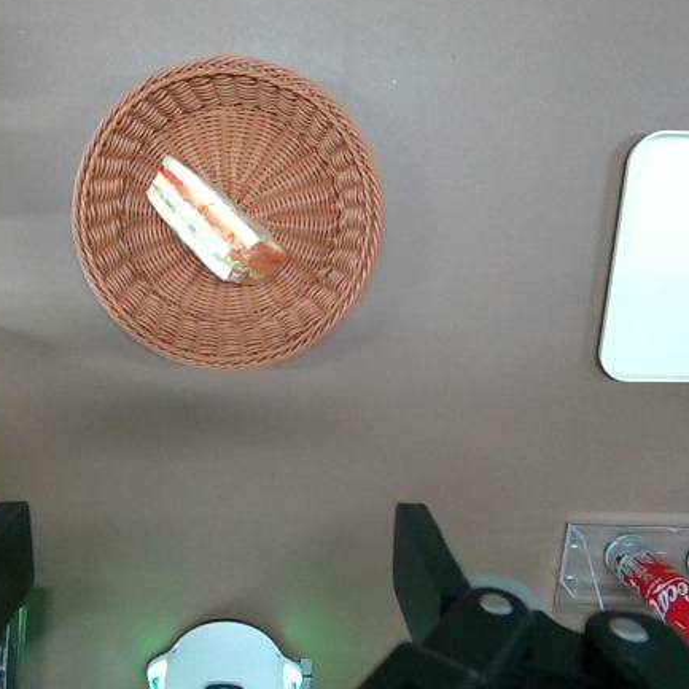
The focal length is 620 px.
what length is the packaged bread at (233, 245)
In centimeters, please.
15.1
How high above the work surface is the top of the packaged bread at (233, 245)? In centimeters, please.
12.8
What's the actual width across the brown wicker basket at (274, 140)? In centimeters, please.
28.9
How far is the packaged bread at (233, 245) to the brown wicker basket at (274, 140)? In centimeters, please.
14.7
